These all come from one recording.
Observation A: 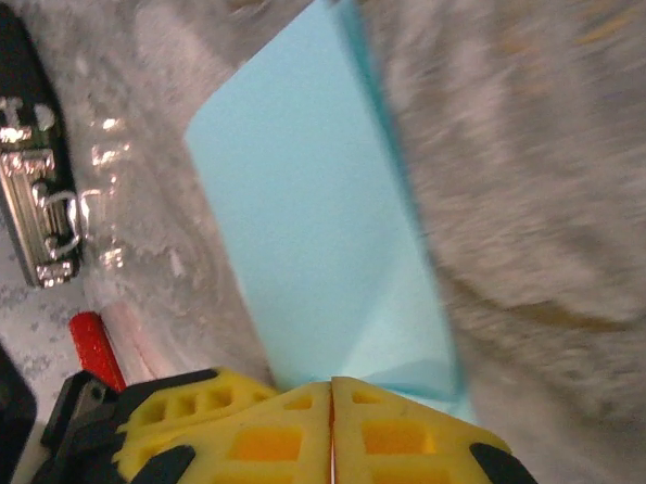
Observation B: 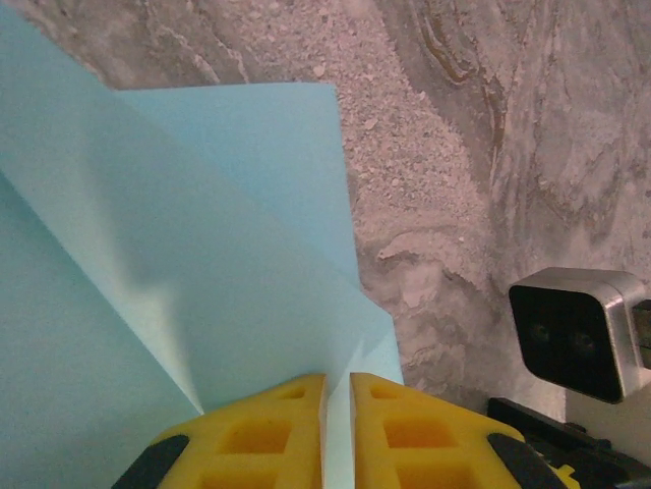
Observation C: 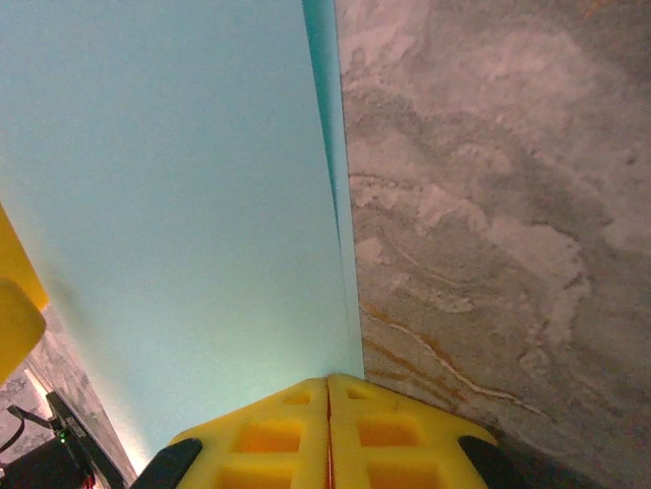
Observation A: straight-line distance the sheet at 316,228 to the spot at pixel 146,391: 102 mm
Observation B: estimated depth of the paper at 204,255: 69 mm
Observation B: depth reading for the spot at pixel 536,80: 204 mm
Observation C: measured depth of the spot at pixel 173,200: 99 mm
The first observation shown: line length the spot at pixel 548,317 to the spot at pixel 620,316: 12 mm
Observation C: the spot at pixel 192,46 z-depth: 77 mm
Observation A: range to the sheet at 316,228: 128 mm
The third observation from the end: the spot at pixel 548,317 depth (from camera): 77 mm
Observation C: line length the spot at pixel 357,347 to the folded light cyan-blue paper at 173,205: 57 mm
